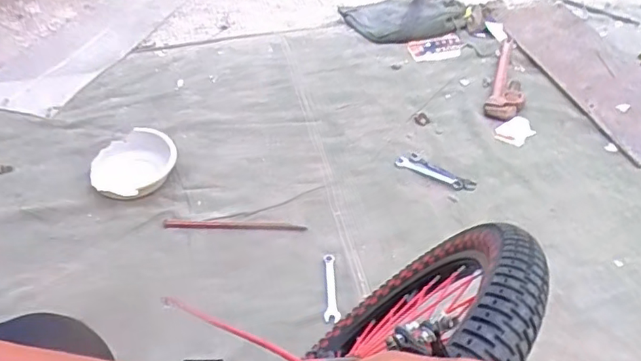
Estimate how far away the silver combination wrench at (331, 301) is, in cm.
94.6
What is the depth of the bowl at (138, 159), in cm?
115.2
